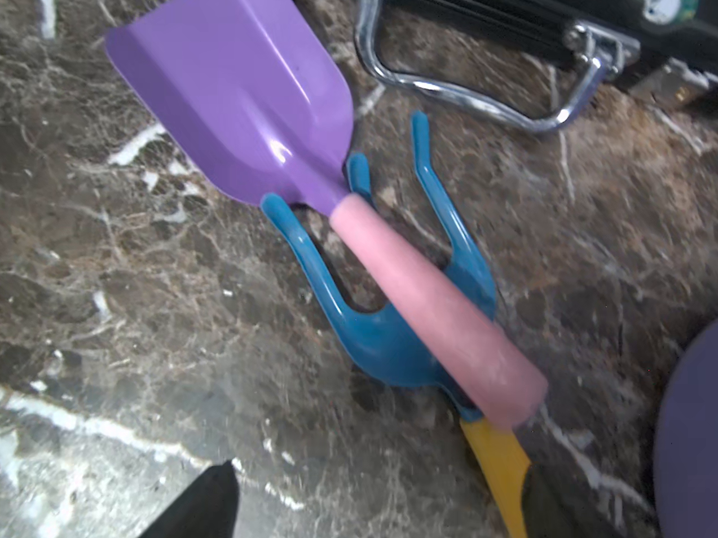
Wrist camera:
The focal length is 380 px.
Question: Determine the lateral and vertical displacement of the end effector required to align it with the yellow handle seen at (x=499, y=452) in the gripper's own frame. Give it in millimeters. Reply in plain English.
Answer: The in-plane displacement from the gripper axis to the yellow handle seen at (x=499, y=452) amounts to 48 mm right and 41 mm down.

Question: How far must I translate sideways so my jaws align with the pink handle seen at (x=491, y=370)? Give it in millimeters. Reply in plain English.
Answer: With respect to the gripper tips, the lateral displacement of the pink handle seen at (x=491, y=370) is 40 mm right.

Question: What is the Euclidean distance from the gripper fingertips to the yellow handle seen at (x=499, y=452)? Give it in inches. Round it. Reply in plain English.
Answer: The yellow handle seen at (x=499, y=452) sits 3 in from the gripper's fingertips.

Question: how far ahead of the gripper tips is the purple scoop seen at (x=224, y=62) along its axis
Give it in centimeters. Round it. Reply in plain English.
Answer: In the pointing direction, the distance still to close between the jaws and the purple scoop seen at (x=224, y=62) is 11 cm.

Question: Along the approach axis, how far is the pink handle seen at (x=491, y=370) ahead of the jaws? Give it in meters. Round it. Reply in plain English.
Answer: The approach-axis offset between the TCP and the pink handle seen at (x=491, y=370) is 0.04 m.

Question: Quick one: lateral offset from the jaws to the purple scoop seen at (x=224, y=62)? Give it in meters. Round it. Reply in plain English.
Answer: The lateral move that lines the hand up with the purple scoop seen at (x=224, y=62) is 0.06 m left.

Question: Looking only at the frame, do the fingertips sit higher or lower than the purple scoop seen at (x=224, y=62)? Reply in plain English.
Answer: In the frame, the fingertips appear lower than the purple scoop seen at (x=224, y=62).

